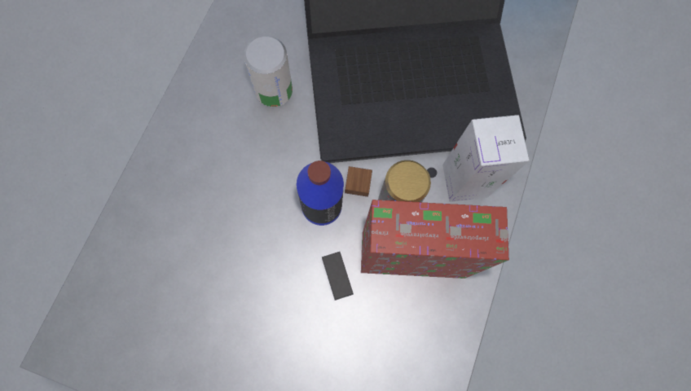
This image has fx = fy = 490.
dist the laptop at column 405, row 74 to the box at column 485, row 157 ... 287 millimeters
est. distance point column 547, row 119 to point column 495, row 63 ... 945 millimeters
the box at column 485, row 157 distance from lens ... 649 millimeters
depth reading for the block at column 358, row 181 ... 803 millimeters
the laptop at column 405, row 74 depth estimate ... 871 millimeters
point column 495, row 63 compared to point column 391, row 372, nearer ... Point column 391, row 372
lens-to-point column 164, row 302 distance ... 766 millimeters
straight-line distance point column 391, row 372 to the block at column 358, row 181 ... 302 millimeters
